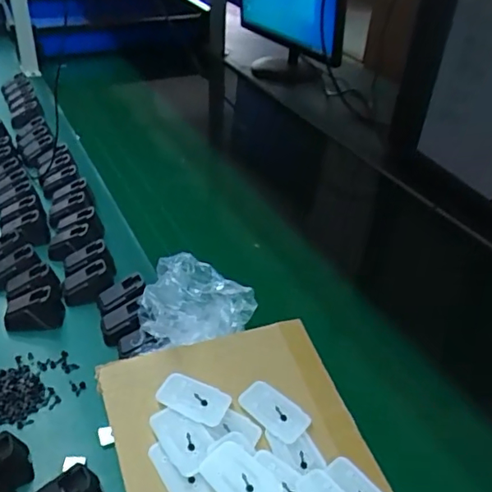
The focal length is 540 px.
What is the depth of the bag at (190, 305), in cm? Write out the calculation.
Edges: (139, 303), (257, 303)
Real size ≈ 13.1 cm
Apparent size = 257 − 139 = 118 px
Distance = focal length × real size ÷ apparent size = 540 × 13.1 ÷ 118 = 59.9 cm
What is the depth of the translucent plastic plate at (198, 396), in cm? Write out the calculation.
Edges: (162, 383), (225, 414)
Real size ≈ 7.0 cm
Apparent size = √((225 − 162)² + (414 − 383)²) = 70 px
Distance = focal length × real size ÷ apparent size = 540 × 7.0 ÷ 70 = 54.0 cm
